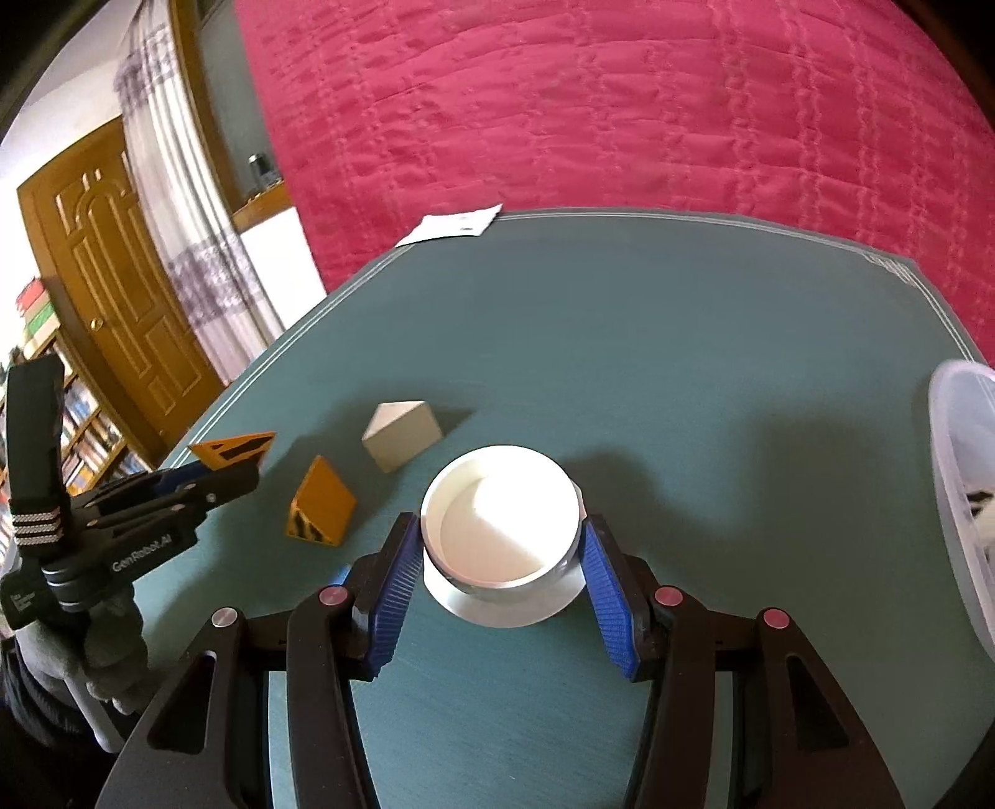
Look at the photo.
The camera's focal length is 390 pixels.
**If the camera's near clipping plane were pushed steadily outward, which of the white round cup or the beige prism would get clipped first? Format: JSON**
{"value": "the white round cup"}

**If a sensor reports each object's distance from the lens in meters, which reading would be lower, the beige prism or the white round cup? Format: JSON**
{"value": "the white round cup"}

